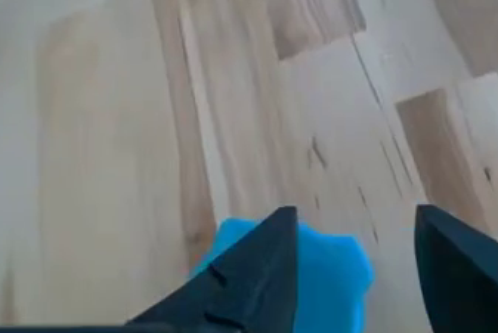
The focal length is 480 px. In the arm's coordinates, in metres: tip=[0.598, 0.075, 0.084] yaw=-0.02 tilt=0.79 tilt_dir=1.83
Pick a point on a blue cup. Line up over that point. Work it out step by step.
Blue cup: pixel (334, 270)
Spot straight below the gripper: (401, 271)
Offset right in the image ≈ -0.018 m
Offset up in the image ≈ -0.003 m
Image right, in the arm's axes = (cos(yaw), sin(yaw)) = (cos(-0.02), sin(-0.02)) = (1.000, -0.020)
Image up, in the arm's axes = (-sin(yaw), cos(yaw)) = (0.020, 1.000)
Move = offset right × image right + offset up × image up = -0.018 × (1.000, -0.020) + (-0.003) × (0.020, 1.000) = (-0.018, -0.003) m
Goal = tip + move = (0.598, 0.075) + (-0.018, -0.003) = (0.580, 0.072) m
Distance to move = √((-0.018)² + (-0.003)²) = 0.018 m
Lined up already (within 0.02 m)? 0.018 < 0.02, so yes
